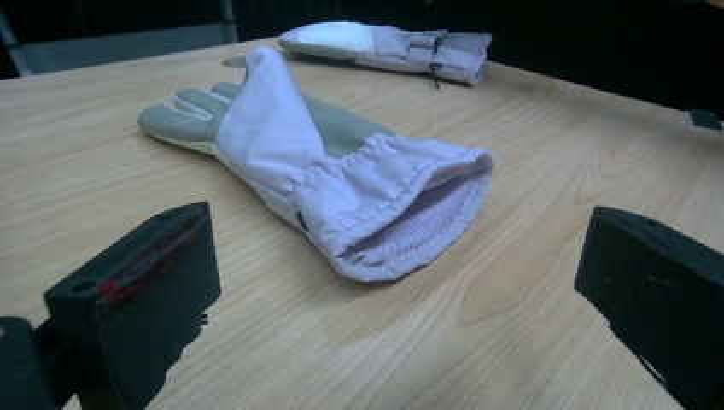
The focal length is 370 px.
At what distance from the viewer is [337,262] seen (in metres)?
0.154

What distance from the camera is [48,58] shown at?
87.2cm

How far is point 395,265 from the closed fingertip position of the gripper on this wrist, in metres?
0.060

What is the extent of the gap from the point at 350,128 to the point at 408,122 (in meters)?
0.095

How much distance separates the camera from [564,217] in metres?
0.217

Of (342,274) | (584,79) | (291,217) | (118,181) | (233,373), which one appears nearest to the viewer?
(233,373)

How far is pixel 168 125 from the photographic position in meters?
0.256

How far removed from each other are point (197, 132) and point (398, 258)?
0.523ft

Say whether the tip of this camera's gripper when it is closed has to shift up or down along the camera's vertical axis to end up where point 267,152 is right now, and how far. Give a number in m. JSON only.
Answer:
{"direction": "up", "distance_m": 0.035}

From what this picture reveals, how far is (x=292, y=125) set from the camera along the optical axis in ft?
0.683

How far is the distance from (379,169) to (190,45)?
3.430ft

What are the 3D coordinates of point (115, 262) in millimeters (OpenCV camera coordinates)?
(-41, 9, 61)

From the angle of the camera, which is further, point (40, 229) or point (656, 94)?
point (656, 94)

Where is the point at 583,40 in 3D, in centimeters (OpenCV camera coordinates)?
(26.3, -19.7, 43.8)

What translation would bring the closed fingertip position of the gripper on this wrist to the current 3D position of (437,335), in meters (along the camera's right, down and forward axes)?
(0.021, 0.045, 0.036)

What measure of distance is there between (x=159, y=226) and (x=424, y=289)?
0.123 metres

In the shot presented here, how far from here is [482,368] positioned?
139 millimetres

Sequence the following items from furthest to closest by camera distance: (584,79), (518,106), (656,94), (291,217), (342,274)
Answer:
(584,79) → (656,94) → (518,106) → (291,217) → (342,274)

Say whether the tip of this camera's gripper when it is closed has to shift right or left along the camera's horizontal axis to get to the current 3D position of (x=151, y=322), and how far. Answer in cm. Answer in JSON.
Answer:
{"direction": "left", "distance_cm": 4.6}

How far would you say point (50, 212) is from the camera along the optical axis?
203 millimetres

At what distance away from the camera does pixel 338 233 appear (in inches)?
6.06

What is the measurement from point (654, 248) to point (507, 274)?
0.114 meters

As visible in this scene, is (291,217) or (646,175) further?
(646,175)

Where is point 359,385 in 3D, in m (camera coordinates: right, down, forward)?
(-0.001, 0.064, 0.132)

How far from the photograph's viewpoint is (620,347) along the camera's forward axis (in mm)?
148

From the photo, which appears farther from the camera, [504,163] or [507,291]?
[504,163]

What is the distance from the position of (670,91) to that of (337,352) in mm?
463
